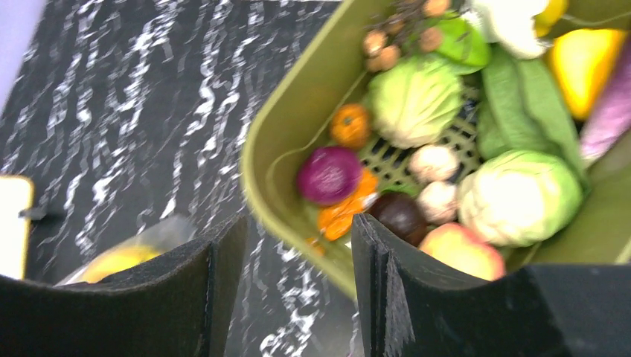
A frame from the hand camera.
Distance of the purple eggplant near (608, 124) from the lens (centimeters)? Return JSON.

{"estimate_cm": 29.2}

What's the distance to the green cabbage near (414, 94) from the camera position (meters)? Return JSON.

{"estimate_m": 0.318}

